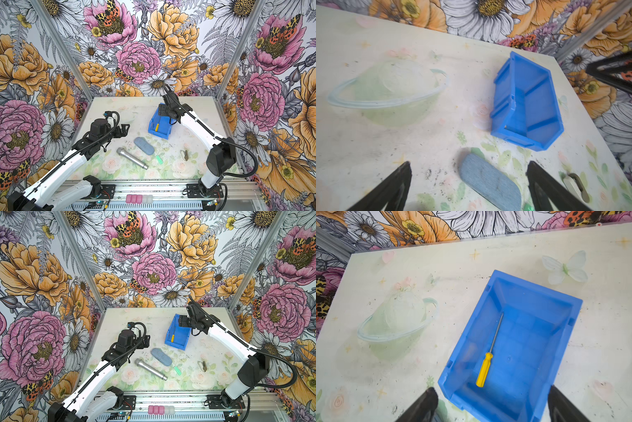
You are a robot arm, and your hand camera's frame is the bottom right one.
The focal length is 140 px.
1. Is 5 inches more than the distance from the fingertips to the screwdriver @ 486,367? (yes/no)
No
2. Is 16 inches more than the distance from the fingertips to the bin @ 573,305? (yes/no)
Yes
